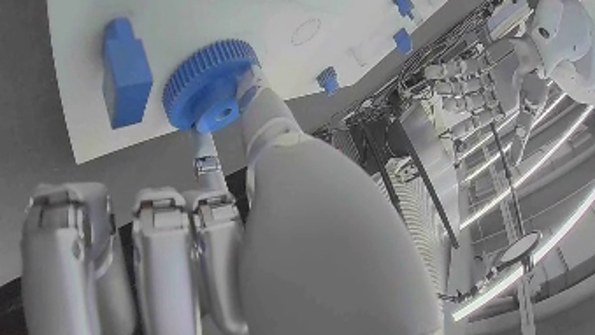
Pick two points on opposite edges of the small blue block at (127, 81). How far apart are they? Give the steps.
True size: about 3.1 cm
Edge pixels: (124, 17), (130, 124)
Size in the image = sqrt((130 - 124)^2 + (124 - 17)^2) = 107 px
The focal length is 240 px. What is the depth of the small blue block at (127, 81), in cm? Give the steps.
Depth = focal length * true size / size in the image = 240 * 3.1 / 107 = 7.0 cm
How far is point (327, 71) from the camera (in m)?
0.24
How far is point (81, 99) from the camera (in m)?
0.08
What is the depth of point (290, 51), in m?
0.17
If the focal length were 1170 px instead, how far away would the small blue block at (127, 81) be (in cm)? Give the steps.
Depth = focal length * true size / size in the image = 1170 * 3.1 / 107 = 33.9 cm
